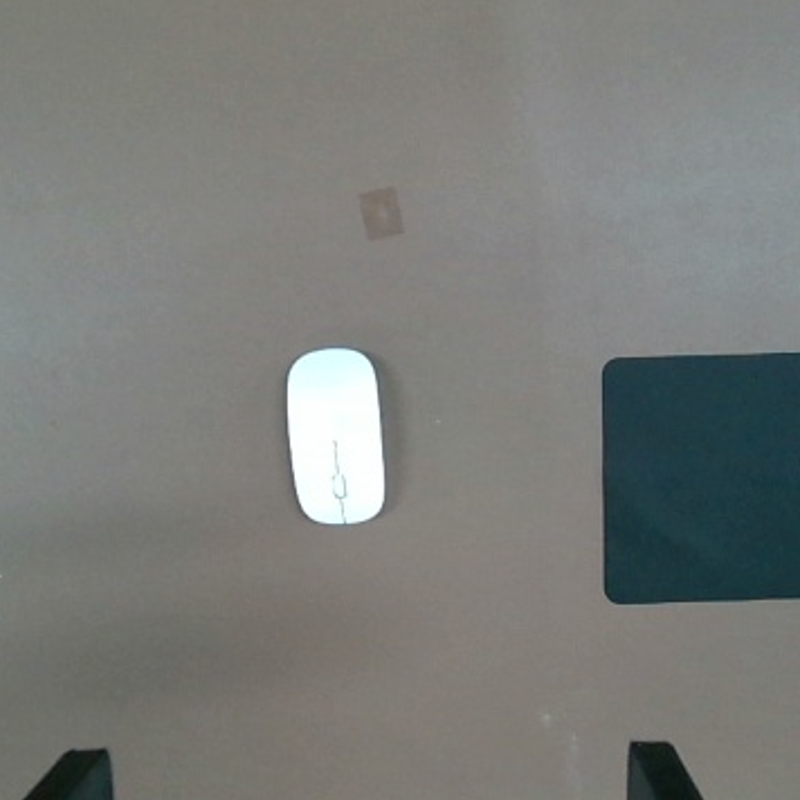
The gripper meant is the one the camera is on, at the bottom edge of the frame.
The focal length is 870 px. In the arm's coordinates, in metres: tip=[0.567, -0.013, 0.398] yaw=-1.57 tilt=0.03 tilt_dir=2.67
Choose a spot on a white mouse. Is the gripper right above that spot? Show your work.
White mouse: at (335, 416)
Going straight down, the gripper lands at: (422, 459)
Offset right in the image ~ -0.054 m
Offset up in the image ~ 0.028 m
Image right, in the arm's axes = (cos(yaw), sin(yaw)) = (cos(-1.57), sin(-1.57)) = (0.001, -1.000)
Image up, in the arm's axes = (-sin(yaw), cos(yaw)) = (1.000, 0.001)
Move = offset right * image right + offset up * image up = -0.054 * (0.001, -1.000) + 0.028 * (1.000, 0.001) = (0.028, 0.054) m
Goal = tip + move = (0.567, -0.013) + (0.028, 0.054) = (0.595, 0.041) m
Distance to move = sqrt(0.028**2 + 0.054**2) = 0.061 m
Lined up (within 0.02 m)? 0.061 >= 0.02, so no
